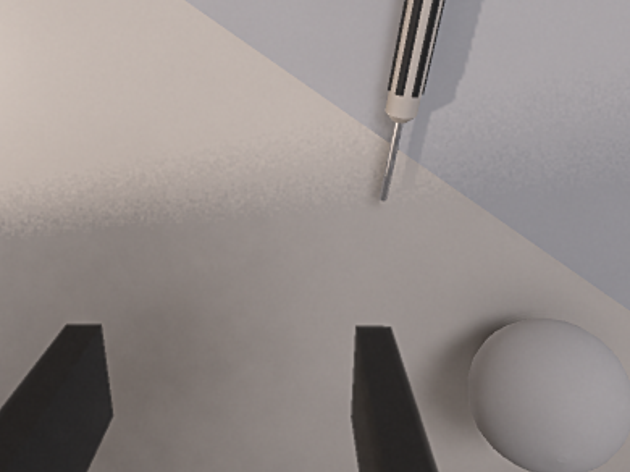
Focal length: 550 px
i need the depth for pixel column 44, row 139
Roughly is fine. ~0.22 m.
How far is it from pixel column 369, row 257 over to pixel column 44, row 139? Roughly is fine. ~0.14 m.
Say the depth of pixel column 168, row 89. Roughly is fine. ~0.20 m.
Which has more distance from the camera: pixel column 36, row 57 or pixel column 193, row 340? Pixel column 193, row 340.
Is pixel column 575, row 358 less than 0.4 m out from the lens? Yes.
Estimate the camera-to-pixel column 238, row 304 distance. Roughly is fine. ~0.25 m.
